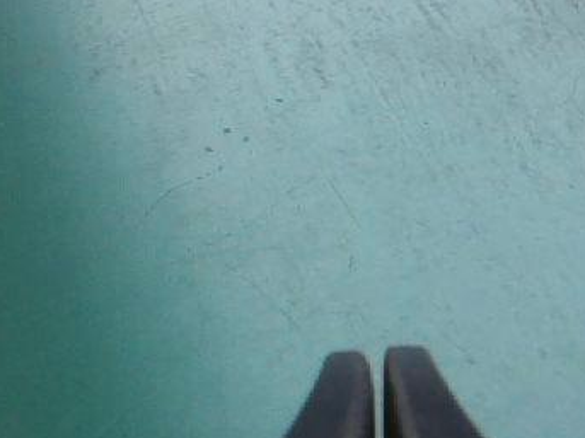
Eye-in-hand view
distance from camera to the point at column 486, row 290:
31.5 centimetres
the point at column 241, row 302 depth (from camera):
32.2 centimetres
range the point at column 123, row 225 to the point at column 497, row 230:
15.1 centimetres
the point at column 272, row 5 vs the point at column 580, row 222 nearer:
the point at column 580, row 222
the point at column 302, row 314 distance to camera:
31.6 centimetres
